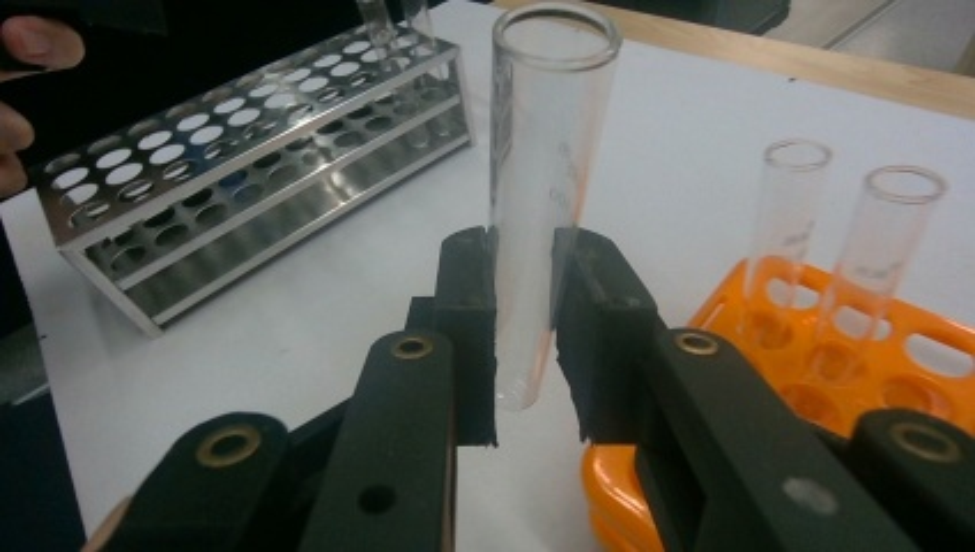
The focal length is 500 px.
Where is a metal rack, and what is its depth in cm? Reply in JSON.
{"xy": [127, 208], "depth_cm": 24.2}
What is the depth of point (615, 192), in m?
0.310
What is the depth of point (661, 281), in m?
0.257
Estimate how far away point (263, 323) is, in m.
0.276
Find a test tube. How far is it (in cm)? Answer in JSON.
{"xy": [902, 192], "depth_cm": 12.0}
